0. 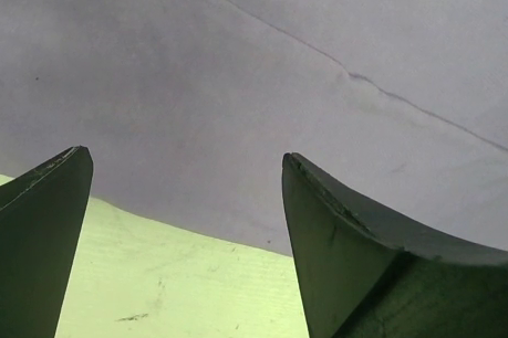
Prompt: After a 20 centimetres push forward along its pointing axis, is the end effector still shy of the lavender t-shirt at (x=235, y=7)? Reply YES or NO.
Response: NO.

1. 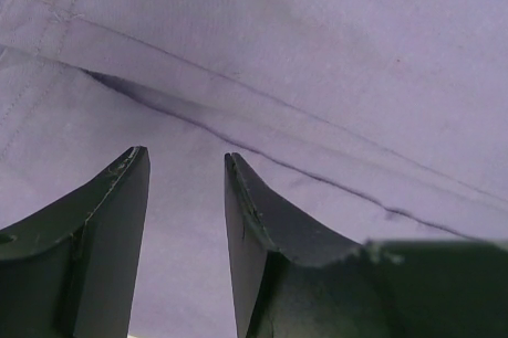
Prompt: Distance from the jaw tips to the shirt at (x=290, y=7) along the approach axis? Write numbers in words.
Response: Five centimetres.

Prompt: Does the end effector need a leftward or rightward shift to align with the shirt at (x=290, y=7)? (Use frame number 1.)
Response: Right.

